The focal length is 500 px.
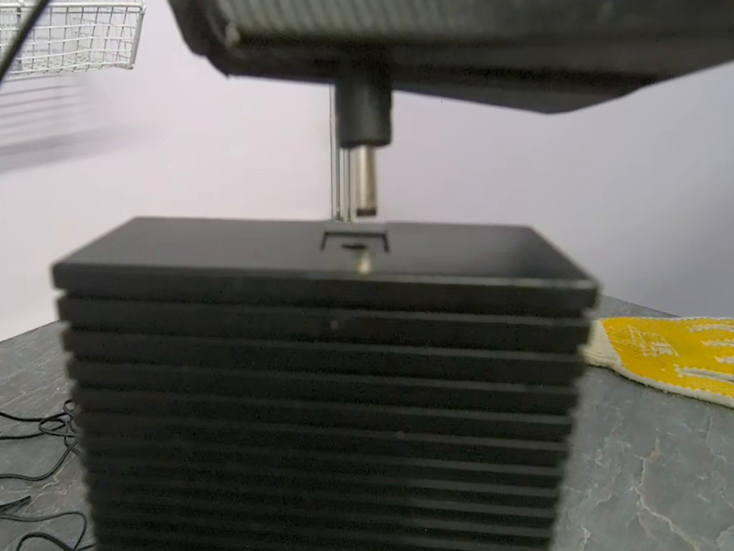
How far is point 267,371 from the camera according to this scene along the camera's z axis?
0.192 ft

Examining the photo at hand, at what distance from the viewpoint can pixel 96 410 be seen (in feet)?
0.196

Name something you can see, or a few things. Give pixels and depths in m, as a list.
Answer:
- small square port (353, 242): 0.068 m
- black plug (363, 112): 0.074 m
- switch (323, 401): 0.060 m

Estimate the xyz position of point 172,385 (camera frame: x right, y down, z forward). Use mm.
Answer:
(-24, 12, 59)

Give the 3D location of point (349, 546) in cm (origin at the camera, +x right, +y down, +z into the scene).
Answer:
(-0.3, 3.2, 6.5)

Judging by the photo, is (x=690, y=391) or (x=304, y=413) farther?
(x=690, y=391)

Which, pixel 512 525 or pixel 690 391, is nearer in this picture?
pixel 512 525

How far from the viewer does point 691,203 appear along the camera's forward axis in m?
0.647

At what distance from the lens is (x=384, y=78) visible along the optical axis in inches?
2.94

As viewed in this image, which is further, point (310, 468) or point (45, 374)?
point (45, 374)

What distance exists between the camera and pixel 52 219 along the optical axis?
1.853 ft

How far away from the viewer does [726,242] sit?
63.6 cm

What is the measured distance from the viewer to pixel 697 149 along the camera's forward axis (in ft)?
2.070

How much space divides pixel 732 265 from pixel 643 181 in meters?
0.128

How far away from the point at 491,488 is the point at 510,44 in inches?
2.08

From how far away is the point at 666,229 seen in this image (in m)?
0.668

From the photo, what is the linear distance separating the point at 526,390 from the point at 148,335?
44 mm

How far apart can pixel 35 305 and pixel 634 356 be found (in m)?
0.650
